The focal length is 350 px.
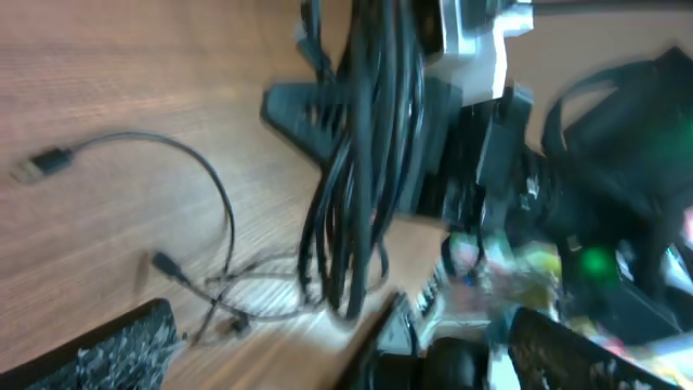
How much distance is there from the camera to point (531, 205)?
0.621 feet

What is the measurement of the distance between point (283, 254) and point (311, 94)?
0.855 ft

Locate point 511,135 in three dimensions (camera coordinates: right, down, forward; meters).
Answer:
(0.072, -0.026, 0.154)

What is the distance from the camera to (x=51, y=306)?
220 mm

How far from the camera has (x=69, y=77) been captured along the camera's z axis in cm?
24.9

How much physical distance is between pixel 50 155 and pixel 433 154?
249 mm

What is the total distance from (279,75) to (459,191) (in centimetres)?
34.3

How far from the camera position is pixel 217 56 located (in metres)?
0.358

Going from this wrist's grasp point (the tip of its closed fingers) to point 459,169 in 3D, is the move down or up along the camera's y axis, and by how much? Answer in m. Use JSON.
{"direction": "up", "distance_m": 0.045}

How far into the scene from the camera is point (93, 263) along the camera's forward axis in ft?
0.795

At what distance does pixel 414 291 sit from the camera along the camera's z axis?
0.621m

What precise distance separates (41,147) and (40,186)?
26 mm

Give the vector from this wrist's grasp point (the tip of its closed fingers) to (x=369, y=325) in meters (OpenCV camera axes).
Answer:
(0.033, 0.149, 0.400)

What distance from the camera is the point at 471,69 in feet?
0.547

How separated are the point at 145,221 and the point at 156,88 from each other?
0.380ft

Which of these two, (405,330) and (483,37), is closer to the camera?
(483,37)

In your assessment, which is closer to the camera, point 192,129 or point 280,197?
point 192,129

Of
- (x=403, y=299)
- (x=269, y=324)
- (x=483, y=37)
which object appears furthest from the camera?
(x=403, y=299)

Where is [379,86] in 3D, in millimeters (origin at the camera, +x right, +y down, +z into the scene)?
(11, -36, 115)

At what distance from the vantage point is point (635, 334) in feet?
0.670

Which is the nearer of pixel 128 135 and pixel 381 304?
pixel 128 135

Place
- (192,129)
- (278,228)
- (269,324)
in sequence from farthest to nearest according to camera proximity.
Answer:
(278,228), (269,324), (192,129)

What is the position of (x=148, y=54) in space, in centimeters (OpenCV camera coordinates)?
(-17.1, -12.2, 30.0)

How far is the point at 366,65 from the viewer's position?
0.375ft

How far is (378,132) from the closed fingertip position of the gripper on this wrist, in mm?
60

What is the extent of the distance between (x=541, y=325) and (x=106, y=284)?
273 millimetres

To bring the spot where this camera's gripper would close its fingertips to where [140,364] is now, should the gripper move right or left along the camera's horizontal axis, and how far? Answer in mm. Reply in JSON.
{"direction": "left", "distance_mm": 47}
